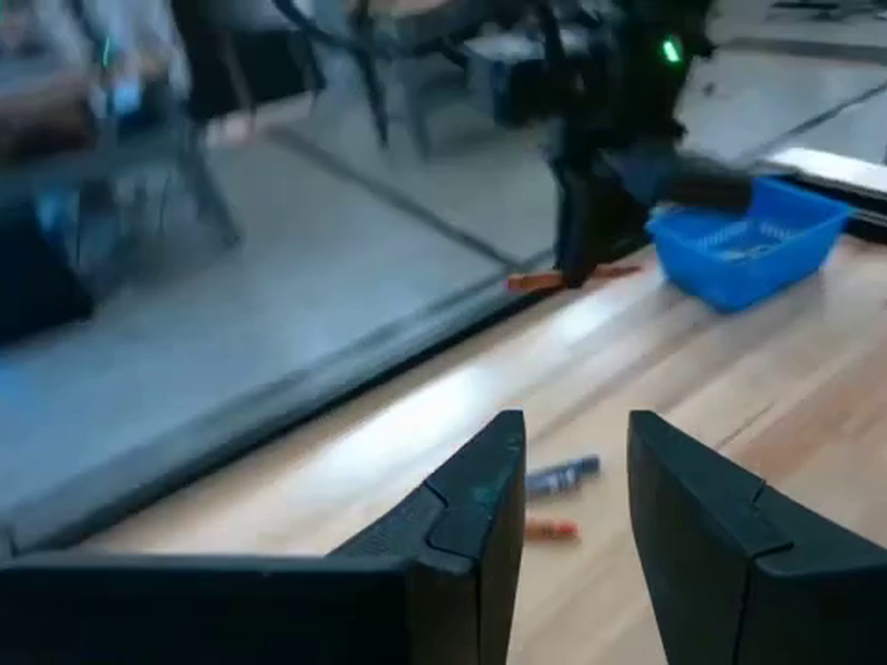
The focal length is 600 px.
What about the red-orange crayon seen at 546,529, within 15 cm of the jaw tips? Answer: No
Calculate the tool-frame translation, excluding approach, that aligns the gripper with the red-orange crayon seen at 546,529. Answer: 0.1 cm to the right, 17.8 cm down
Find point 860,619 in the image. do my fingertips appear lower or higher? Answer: Higher
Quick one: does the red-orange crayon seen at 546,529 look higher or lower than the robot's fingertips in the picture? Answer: Lower
